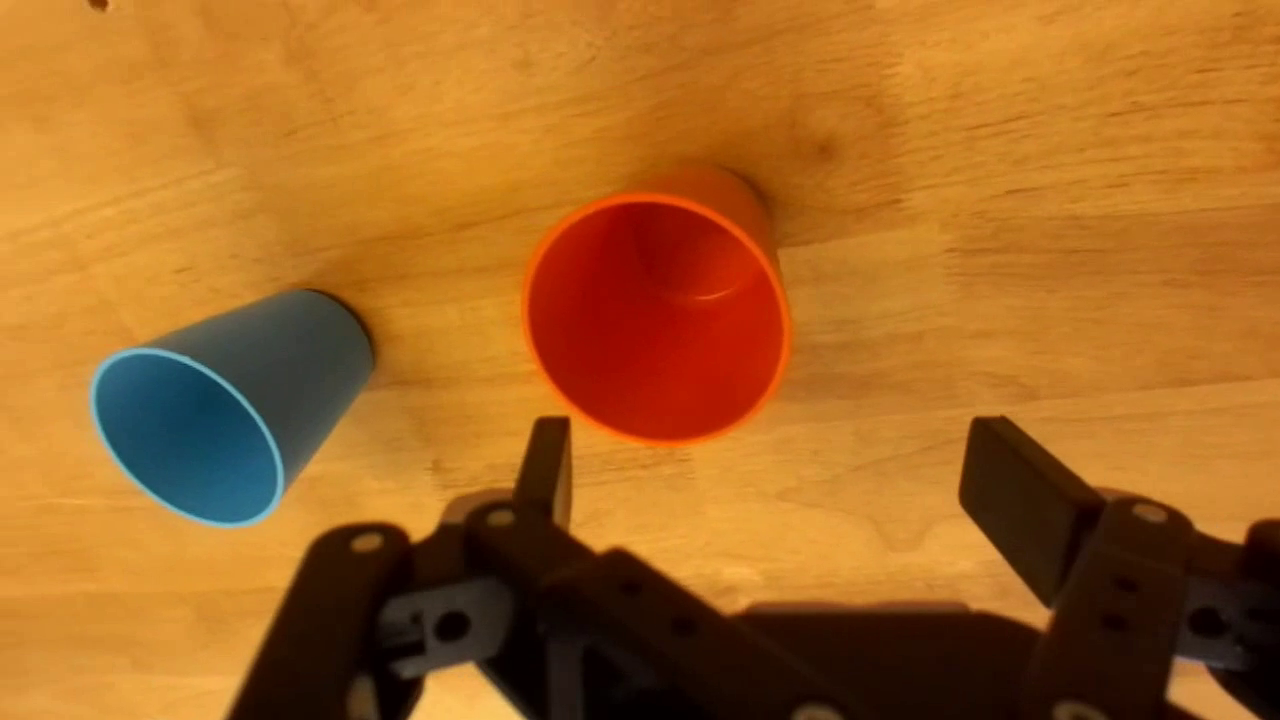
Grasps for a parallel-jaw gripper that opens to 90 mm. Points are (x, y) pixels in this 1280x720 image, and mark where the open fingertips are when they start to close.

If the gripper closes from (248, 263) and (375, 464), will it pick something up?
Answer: No

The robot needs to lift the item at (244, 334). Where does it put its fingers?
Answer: [[155, 313], [319, 483]]

